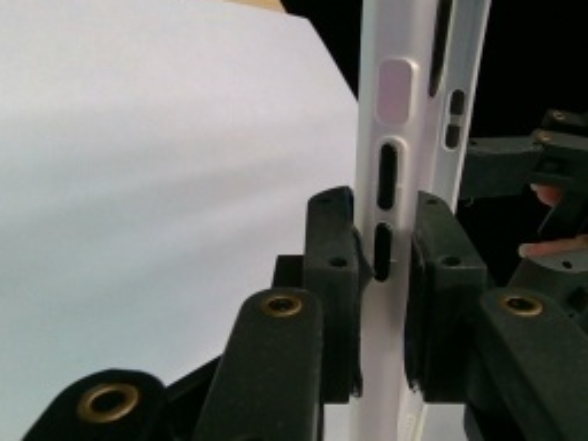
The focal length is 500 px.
Let me know the depth of the case seen at <396, 129>. Answer in inches. A rough figure will do. Leave out the unit.
3

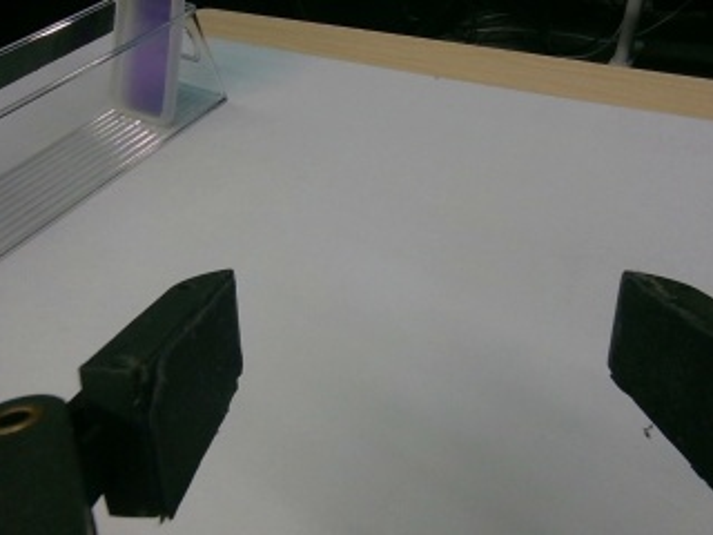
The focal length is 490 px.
Let me know the depth of the tray seen at <34, 190>. Answer in inches. A rough figure will do. Leave out the unit.
14

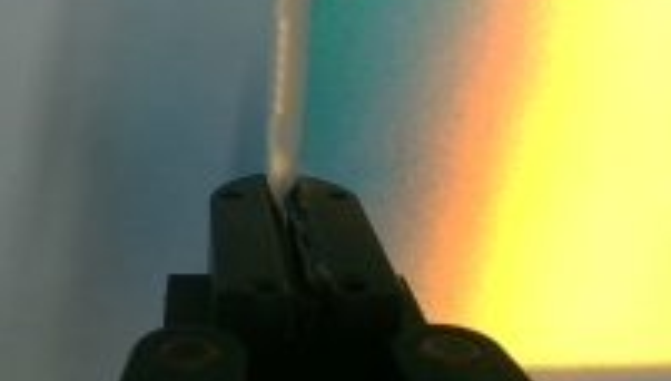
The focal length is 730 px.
Let me know the depth of the case seen at <612, 162>. Answer in inches. A rough figure will do. Leave out the unit.
4

